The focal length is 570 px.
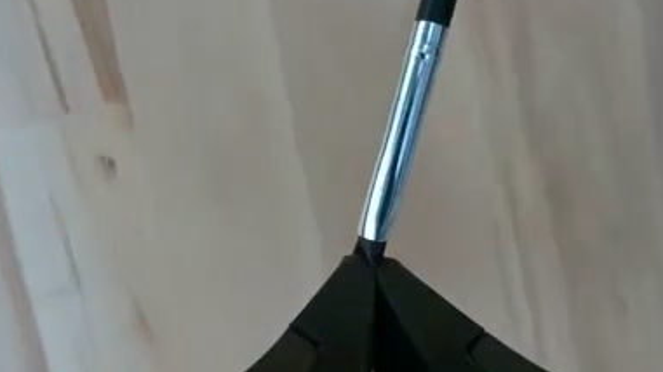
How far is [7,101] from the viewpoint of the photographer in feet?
0.510

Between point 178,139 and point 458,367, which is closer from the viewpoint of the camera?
point 458,367

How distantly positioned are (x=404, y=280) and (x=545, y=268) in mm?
70

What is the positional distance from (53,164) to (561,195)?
5.42 inches

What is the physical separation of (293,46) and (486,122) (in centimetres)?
5.3

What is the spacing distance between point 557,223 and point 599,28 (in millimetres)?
49

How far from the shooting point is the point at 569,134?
143 mm

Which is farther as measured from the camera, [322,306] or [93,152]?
[93,152]

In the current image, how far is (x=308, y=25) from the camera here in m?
0.146

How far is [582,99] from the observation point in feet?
0.466

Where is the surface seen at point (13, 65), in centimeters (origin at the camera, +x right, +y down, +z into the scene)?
(-8.8, -3.3, 15.4)

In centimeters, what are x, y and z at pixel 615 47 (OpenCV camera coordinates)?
(7.0, -3.4, 14.0)

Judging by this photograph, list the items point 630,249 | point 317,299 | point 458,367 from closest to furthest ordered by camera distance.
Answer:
point 458,367, point 317,299, point 630,249

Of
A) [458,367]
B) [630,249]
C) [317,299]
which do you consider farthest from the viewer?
[630,249]

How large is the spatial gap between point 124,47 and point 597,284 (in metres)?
0.140

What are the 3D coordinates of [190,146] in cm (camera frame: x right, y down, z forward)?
(-3.8, -1.1, 15.2)

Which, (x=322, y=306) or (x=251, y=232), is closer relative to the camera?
(x=322, y=306)

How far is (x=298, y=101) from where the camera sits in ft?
0.487

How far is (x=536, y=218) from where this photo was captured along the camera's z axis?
14.7 centimetres

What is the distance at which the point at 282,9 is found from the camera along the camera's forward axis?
0.146 meters

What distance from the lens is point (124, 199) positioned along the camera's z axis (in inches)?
6.13

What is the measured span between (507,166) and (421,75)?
0.175 ft

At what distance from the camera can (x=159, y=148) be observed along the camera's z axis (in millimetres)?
153
